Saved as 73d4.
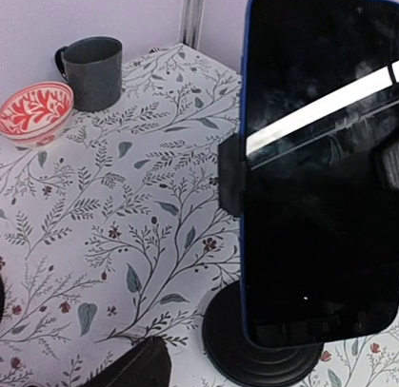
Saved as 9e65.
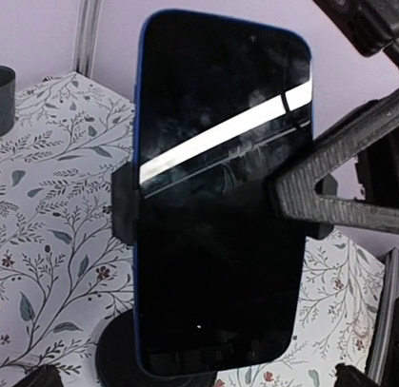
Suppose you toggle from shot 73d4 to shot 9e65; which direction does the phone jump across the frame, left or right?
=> left
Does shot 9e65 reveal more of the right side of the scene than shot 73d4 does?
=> yes
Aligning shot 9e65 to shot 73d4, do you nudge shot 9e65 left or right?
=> right
